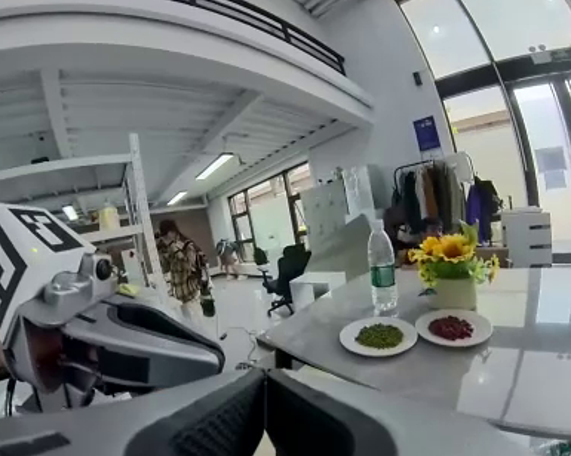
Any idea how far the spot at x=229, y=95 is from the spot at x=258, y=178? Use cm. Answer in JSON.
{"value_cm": 268.1}
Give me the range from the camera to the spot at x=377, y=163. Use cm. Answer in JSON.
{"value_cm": 346.4}
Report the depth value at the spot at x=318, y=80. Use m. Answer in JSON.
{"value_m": 2.492}
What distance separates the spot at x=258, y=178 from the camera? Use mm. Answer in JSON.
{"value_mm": 5134}
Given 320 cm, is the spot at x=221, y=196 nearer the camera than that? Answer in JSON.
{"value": false}
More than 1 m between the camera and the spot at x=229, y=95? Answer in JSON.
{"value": true}
